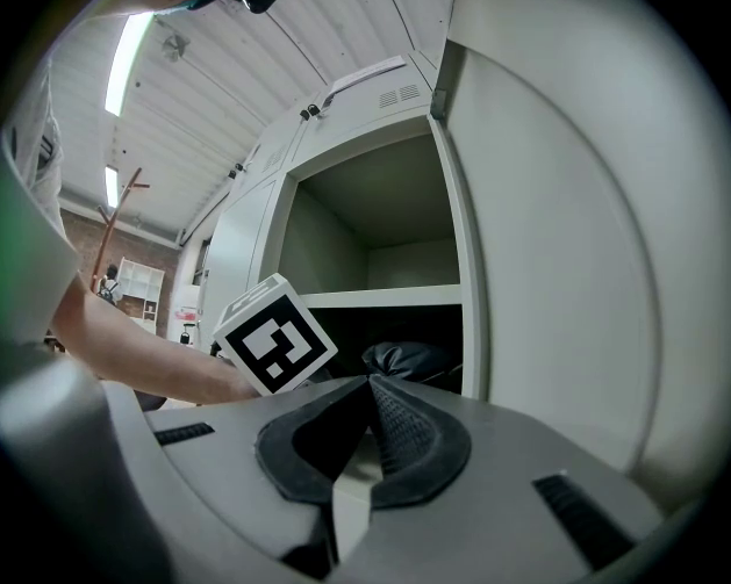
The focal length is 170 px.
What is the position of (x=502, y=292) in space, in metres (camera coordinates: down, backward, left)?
(0.000, -0.094, -0.087)

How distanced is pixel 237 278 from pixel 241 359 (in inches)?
8.29

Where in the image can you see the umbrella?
(408, 358)

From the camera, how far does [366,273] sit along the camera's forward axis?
1.939ft

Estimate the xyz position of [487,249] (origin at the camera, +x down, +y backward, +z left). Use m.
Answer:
(-0.031, -0.109, -0.088)

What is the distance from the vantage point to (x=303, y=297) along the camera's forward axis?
24.1 centimetres

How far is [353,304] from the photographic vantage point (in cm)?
20.5

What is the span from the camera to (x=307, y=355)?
117 mm

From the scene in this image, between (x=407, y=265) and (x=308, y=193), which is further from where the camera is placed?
(x=407, y=265)

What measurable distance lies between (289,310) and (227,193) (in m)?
2.789

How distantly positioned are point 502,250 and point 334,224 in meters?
0.394

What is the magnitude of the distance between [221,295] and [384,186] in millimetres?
372

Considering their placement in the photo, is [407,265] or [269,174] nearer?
[269,174]

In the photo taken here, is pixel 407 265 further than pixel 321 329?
Yes

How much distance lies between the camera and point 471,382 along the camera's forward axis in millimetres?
93

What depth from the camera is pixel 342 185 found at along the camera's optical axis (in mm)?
313

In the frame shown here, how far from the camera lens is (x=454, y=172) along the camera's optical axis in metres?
0.125

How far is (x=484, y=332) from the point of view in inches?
3.95
